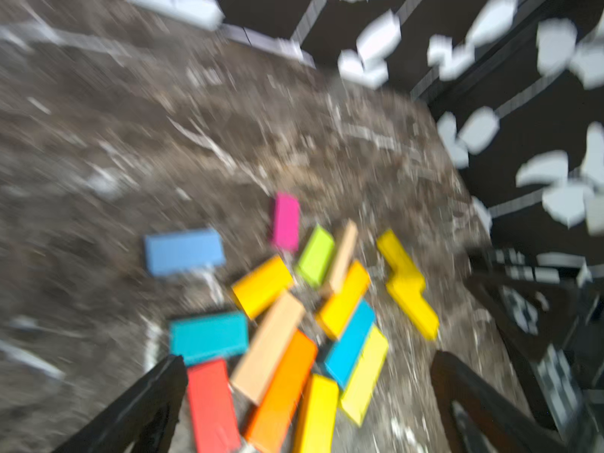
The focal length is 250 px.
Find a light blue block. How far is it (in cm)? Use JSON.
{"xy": [342, 357], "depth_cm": 26.8}
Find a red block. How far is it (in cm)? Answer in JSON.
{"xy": [209, 390], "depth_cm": 19.9}
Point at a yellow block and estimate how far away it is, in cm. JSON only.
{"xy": [365, 375], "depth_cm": 27.4}
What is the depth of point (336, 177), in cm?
38.9
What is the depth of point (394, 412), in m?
0.291
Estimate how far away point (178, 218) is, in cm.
24.8
